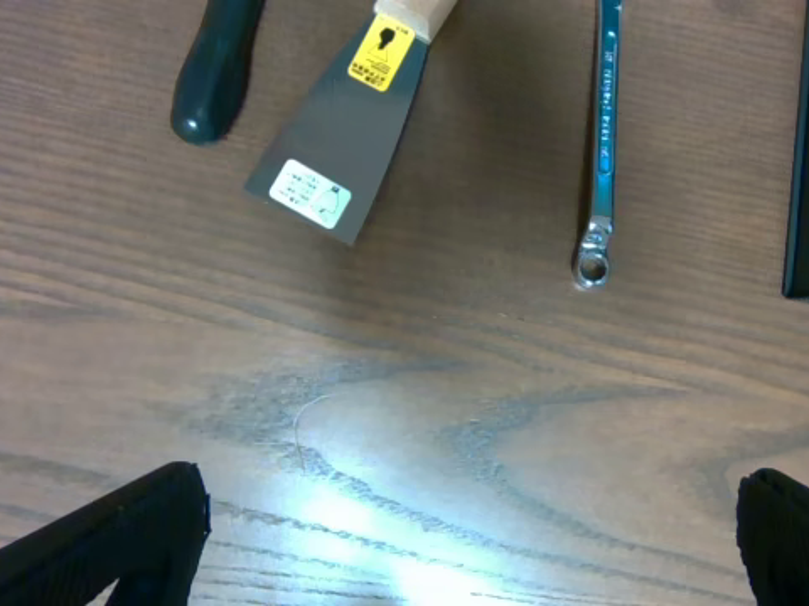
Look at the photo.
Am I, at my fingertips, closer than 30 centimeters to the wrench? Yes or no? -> yes
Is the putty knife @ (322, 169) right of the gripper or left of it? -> left
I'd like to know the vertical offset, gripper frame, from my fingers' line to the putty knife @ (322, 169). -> up: 2.2 centimeters
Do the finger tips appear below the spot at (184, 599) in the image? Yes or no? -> no
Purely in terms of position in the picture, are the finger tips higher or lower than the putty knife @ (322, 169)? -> lower
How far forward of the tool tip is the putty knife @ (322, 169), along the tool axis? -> about 15.8 centimeters
